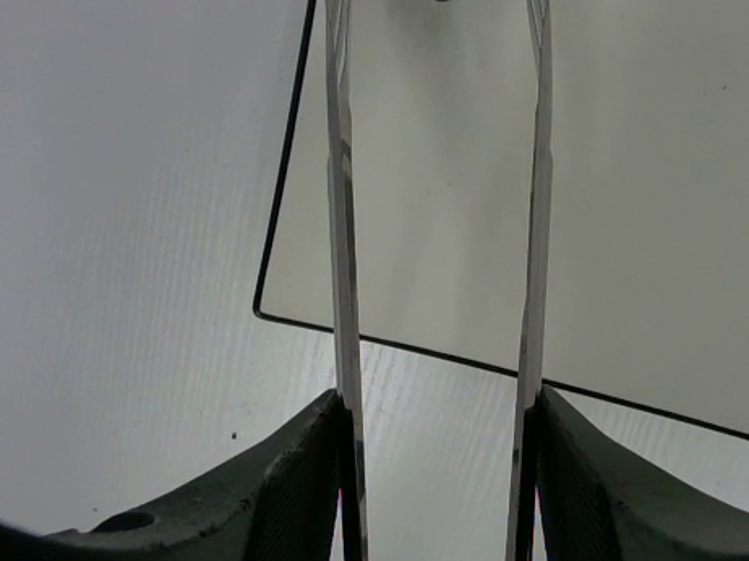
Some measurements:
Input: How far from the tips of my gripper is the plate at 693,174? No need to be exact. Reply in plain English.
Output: 150 millimeters.
